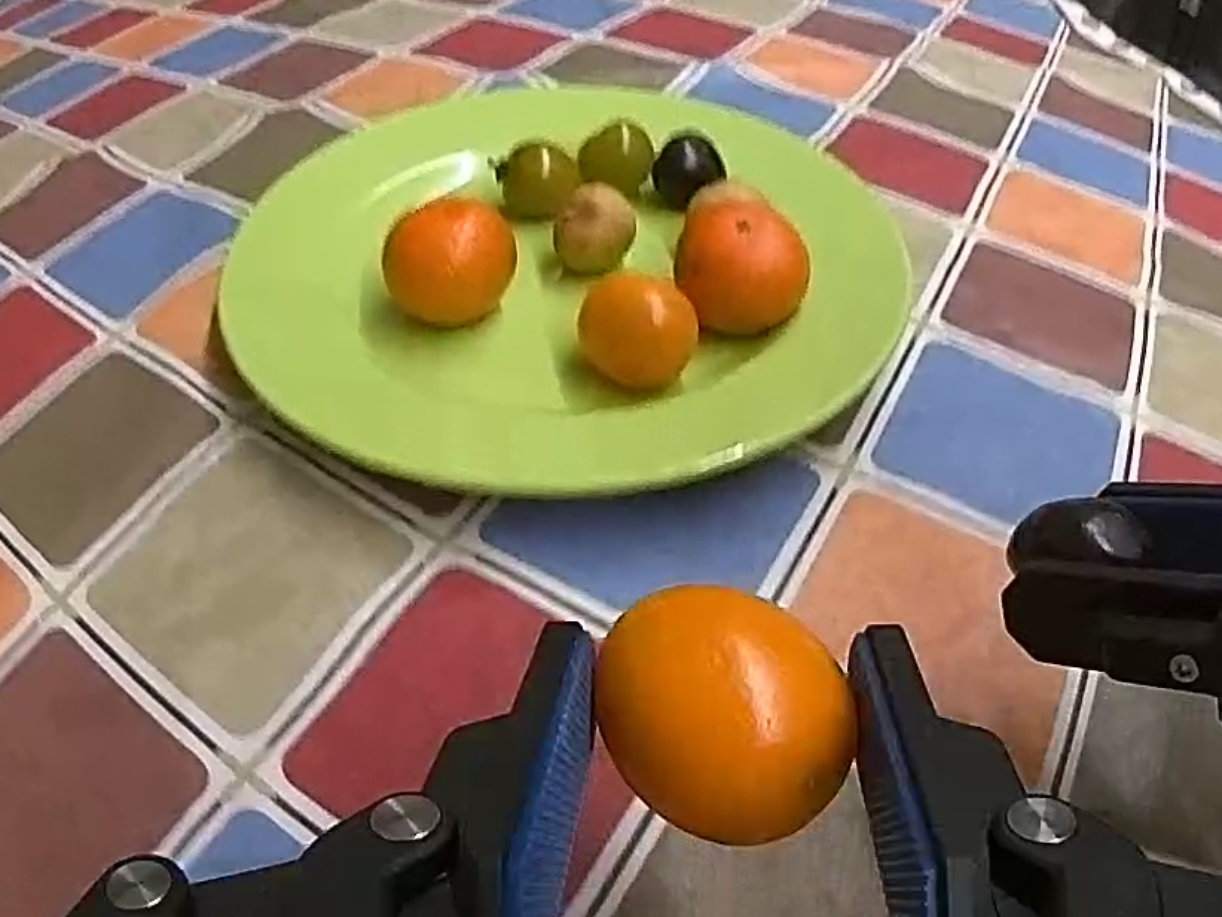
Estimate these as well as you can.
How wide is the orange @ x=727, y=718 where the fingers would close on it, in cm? 3.6 centimeters
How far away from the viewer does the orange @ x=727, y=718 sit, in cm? 10.4 centimeters
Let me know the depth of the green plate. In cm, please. 23.6 centimeters
